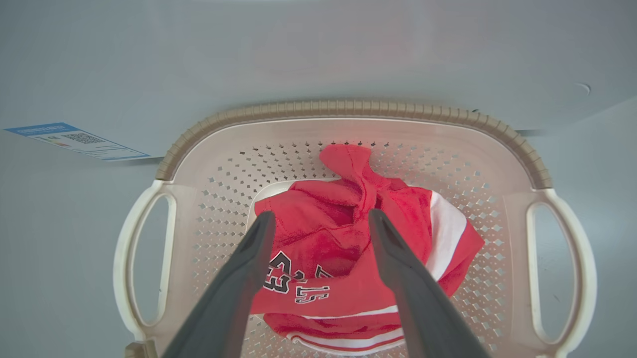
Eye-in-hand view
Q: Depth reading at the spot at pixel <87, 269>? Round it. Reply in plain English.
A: Somewhere near 0.27 meters.
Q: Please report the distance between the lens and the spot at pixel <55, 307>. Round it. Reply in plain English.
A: 0.26 meters.
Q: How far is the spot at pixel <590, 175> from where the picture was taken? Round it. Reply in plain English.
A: The depth is 0.33 meters.
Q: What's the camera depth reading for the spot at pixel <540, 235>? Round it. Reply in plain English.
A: The spot at pixel <540, 235> sits about 0.32 meters away.
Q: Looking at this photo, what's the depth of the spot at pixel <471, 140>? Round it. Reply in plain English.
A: Approximately 0.18 meters.
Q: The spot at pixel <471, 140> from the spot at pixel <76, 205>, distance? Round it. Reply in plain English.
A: 0.41 meters or so.
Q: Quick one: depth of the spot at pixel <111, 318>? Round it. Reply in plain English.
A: Looks like 0.26 meters.
